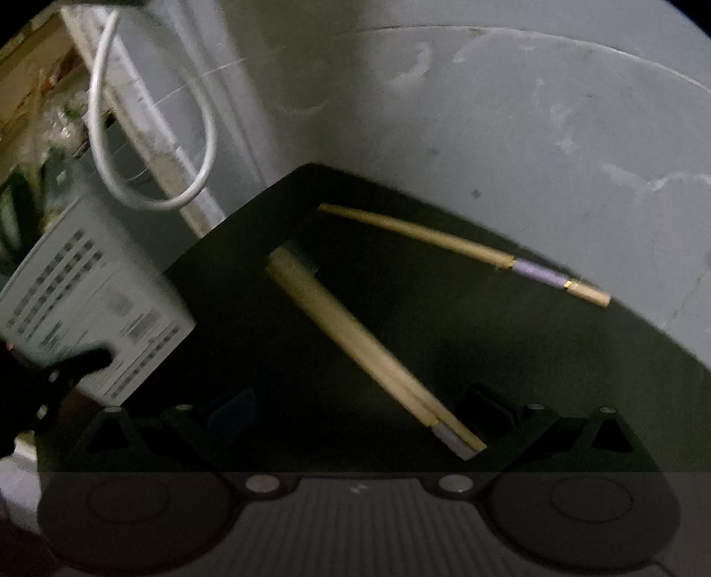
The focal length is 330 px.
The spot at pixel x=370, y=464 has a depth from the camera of 15.6 centimeters.
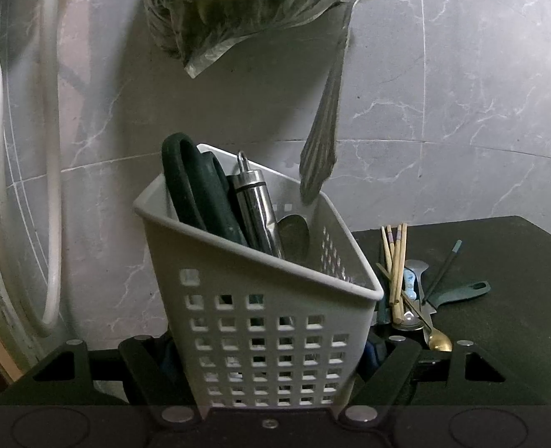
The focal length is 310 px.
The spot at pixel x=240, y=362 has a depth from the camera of 10.2 centimeters.
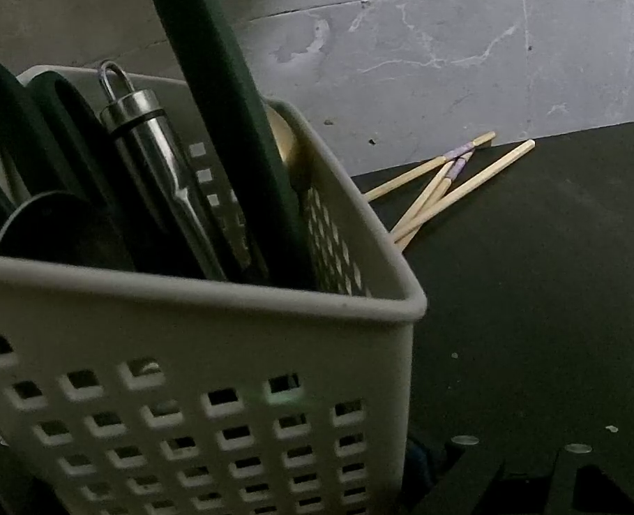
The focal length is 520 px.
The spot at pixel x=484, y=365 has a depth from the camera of 24.4 centimeters.
